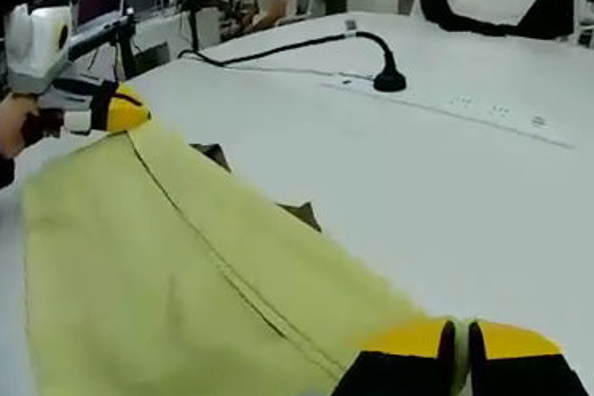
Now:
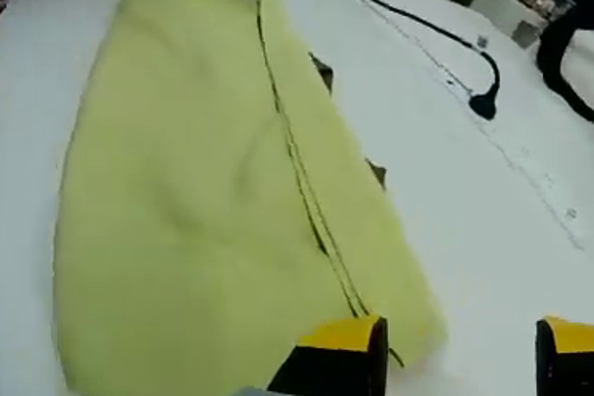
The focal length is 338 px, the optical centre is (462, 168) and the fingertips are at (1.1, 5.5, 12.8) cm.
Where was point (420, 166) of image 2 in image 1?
[353, 178]
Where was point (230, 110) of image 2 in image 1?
[141, 252]
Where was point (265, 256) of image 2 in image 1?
[233, 381]
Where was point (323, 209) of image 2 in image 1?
[264, 295]
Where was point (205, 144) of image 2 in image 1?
[133, 301]
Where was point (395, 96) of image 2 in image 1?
[296, 129]
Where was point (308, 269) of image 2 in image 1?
[271, 363]
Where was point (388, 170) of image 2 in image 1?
[314, 204]
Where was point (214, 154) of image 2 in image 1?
[145, 305]
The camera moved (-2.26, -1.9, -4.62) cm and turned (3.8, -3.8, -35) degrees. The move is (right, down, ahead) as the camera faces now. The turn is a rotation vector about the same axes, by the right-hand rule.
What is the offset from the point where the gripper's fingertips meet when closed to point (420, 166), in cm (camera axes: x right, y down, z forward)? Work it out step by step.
In image 1: (353, 178)
Lens distortion: too large to triangulate
Estimated depth ≈ 27.0 cm
Right of the camera = (x - centre x) * depth / focal length = (420 - 462) * 27.0 / 338 = -3.4 cm
Down from the camera = (y - centre y) * depth / focal length = (166 - 168) * 27.0 / 338 = -0.2 cm
From the fingertips = (right, down, depth) - fingertips = (-3.4, -0.2, 27.0) - (1.1, 5.5, 12.8) = (-4.5, -5.7, 14.2) cm
Is that point where the fingertips would close? no
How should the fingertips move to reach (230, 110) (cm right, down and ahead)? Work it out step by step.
In image 1: (141, 252)
Lens distortion: too large to triangulate
Estimated depth ≈ 18.4 cm
Right of the camera ≈ -15.4 cm
Down from the camera ≈ -3.8 cm
From the fingertips = (right, down, depth) - fingertips = (-15.4, -3.8, 18.4) - (1.1, 5.5, 12.8) = (-16.5, -9.3, 5.6) cm
Is that point where the fingertips would close? no
